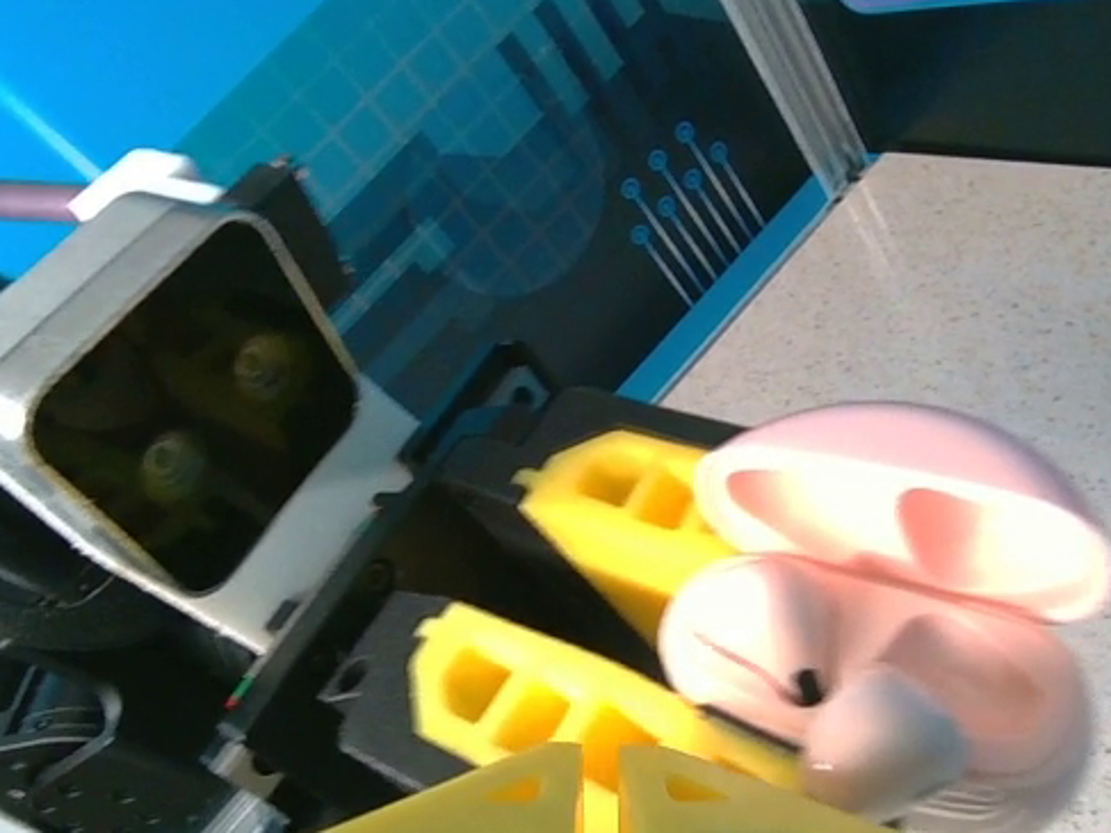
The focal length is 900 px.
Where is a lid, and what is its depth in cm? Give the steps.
Location: (927, 496)
Opposite edges: (715, 451), (1104, 539)
Size in the image = sqrt((1104 - 715)^2 + (539 - 451)^2) = 399 px
True size ≈ 4.2 cm
Depth = focal length * true size / size in the image = 900 * 4.2 / 399 = 9.5 cm
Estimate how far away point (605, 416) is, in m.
0.147
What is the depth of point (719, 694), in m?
0.107
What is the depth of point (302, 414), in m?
0.132
